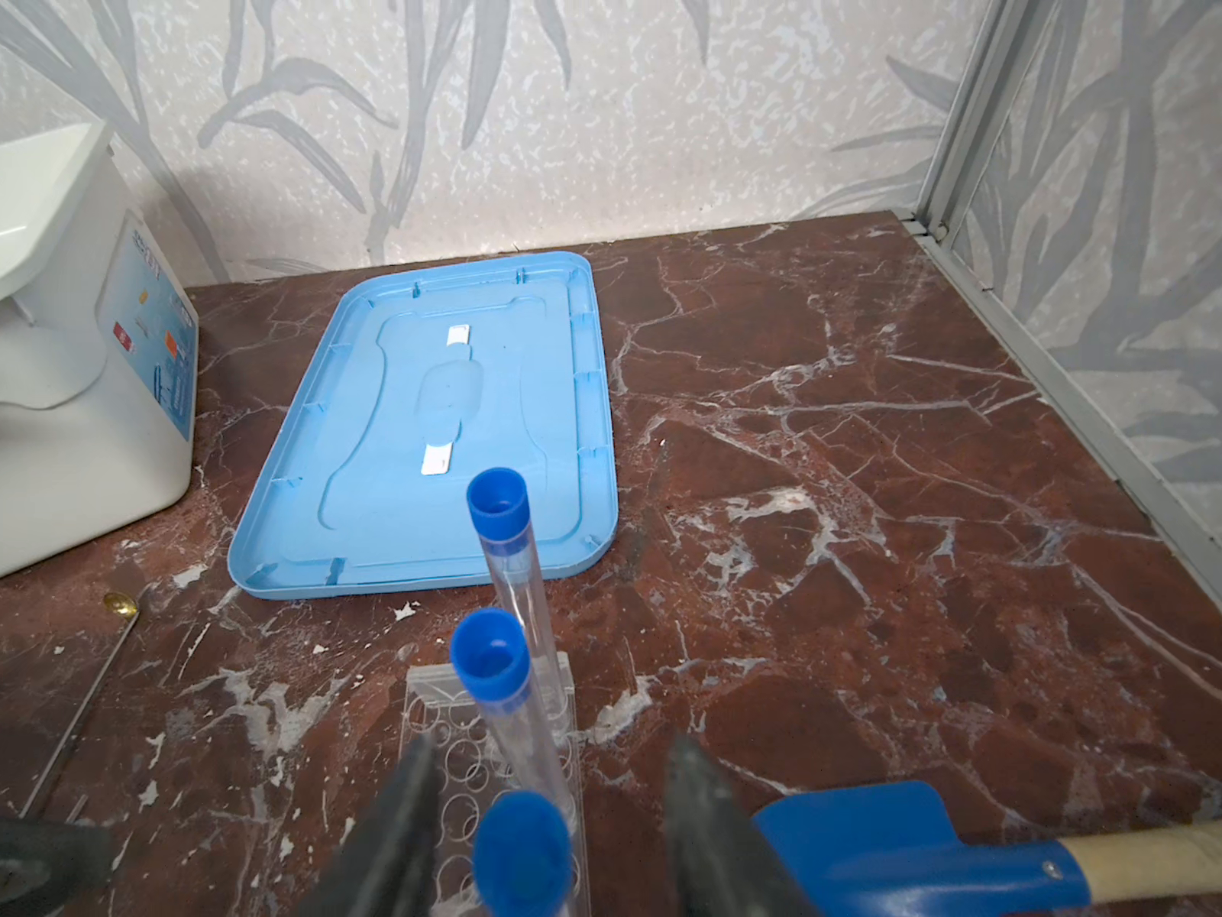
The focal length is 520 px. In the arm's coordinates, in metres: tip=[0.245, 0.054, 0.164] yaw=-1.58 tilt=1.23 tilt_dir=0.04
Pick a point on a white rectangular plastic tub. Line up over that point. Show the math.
White rectangular plastic tub: at (17, 322)
Where the gripper would land: (600, 880)
Error right in the picture ~ -0.271 m
Error up in the picture ~ 0.207 m
Picture right, in the arm's axes = (cos(yaw), sin(yaw)) = (cos(-1.58), sin(-1.58)) = (-0.009, -1.000)
Picture up, in the arm's axes = (-sin(yaw), cos(yaw)) = (1.000, -0.009)
Move = error right * picture right + error up * picture up = -0.271 * (-0.009, -1.000) + 0.207 * (1.000, -0.009) = (0.209, 0.269) m
Goal = tip + move = (0.245, 0.054) + (0.209, 0.269) = (0.454, 0.323) m
Length of the move = sqrt(0.209**2 + 0.269**2) = 0.341 m
Already lined up (within 0.02 m)? 0.341 >= 0.02, so no
